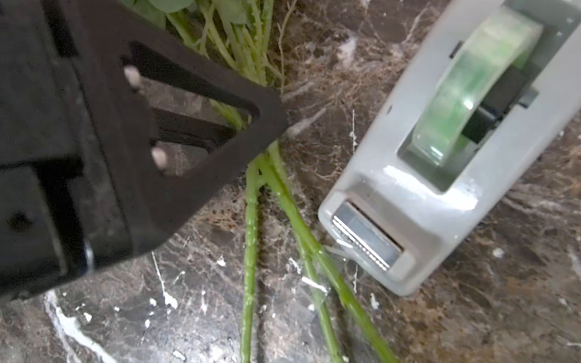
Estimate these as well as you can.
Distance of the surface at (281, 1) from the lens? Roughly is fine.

The surface at (281, 1) sits about 20 centimeters away.

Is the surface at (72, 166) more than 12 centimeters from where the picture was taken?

Nope.

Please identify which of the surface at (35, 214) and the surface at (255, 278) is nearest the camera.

the surface at (35, 214)

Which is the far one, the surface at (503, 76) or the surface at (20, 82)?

That's the surface at (503, 76).

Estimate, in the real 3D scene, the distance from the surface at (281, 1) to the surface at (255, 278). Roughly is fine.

Somewhere around 14 centimeters.

